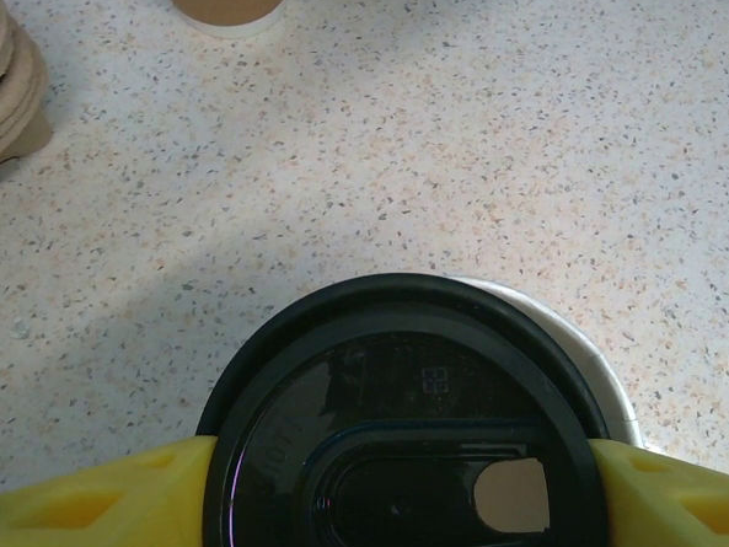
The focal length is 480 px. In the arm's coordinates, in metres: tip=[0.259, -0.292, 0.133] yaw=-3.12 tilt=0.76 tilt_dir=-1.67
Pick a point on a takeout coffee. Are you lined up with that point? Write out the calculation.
Takeout coffee: at (406, 363)
Spot straight below the gripper: (399, 463)
Gap right in the image ≈ -0.001 m
Gap up in the image ≈ 0.018 m
Image right, in the arm's axes = (cos(yaw), sin(yaw)) = (cos(-3.12), sin(-3.12)) = (-1.000, -0.022)
Image up, in the arm's axes = (-sin(yaw), cos(yaw)) = (0.022, -1.000)
Move = gap right · image right + gap up · image up = -0.001 · (-1.000, -0.022) + 0.018 · (0.022, -1.000) = (0.001, -0.018) m
Goal = tip + move = (0.259, -0.292) + (0.001, -0.018) = (0.260, -0.310) m
Distance to move = √(0.001² + (-0.018)²) = 0.018 m
Lined up (within 0.02 m)? 0.018 < 0.02, so yes
